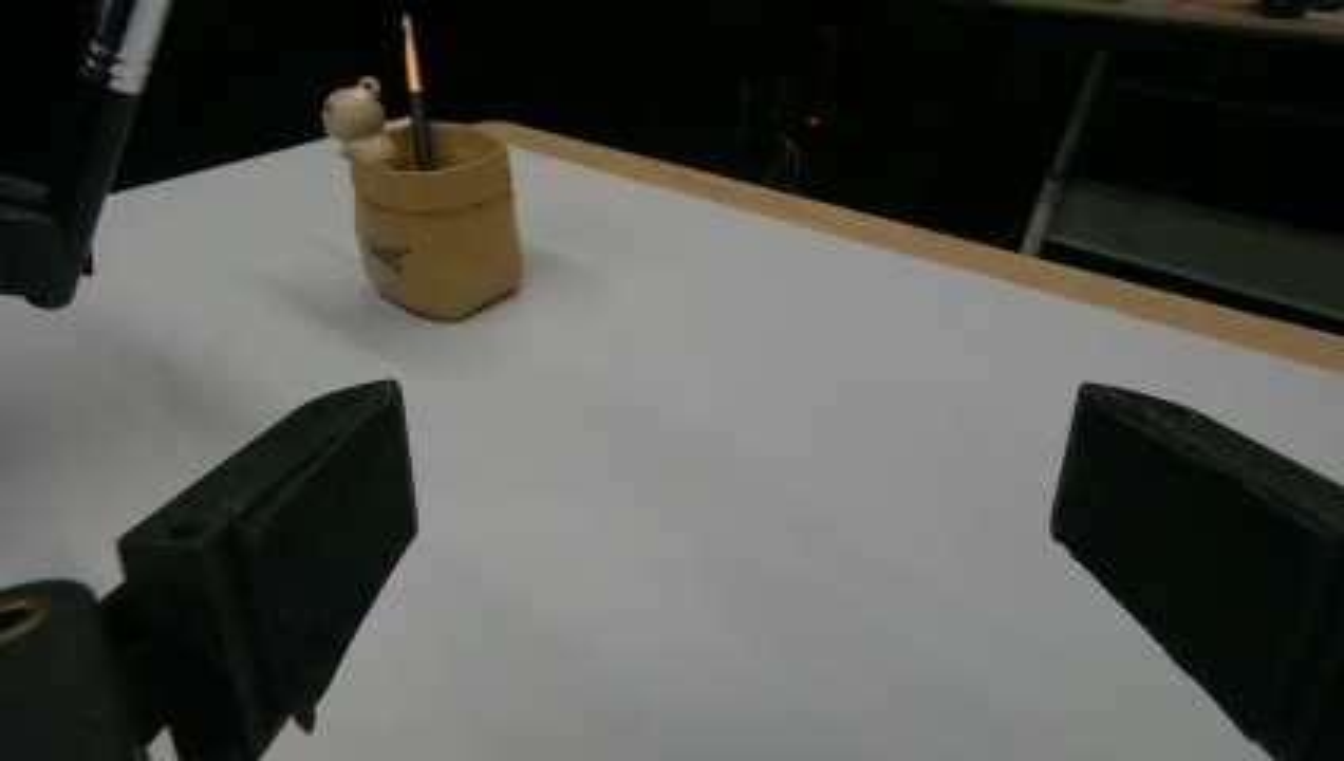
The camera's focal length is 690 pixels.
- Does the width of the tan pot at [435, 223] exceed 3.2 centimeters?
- yes
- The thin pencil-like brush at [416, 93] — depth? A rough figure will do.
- 35 centimeters
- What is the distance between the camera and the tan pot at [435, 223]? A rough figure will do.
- 31 centimeters
